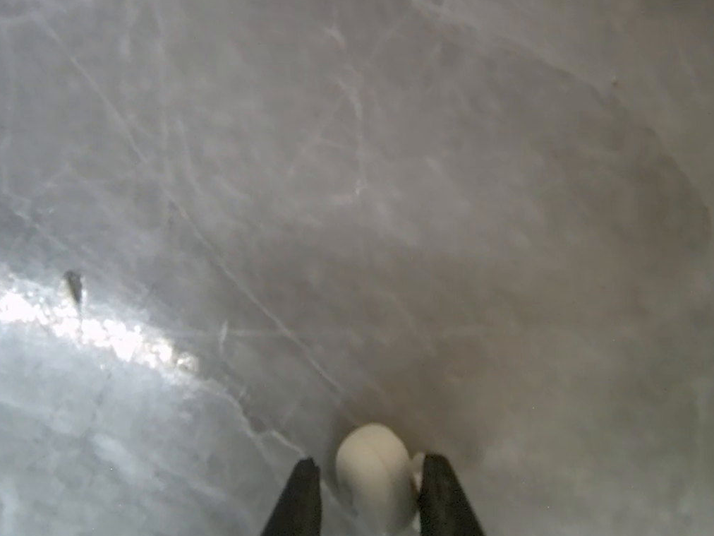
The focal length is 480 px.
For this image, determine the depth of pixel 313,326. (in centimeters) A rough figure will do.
10cm

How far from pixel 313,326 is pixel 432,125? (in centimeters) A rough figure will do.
5cm

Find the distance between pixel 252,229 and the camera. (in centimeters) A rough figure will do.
10cm

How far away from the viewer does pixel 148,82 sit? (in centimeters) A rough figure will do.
9cm

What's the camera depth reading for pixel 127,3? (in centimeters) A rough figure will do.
9cm

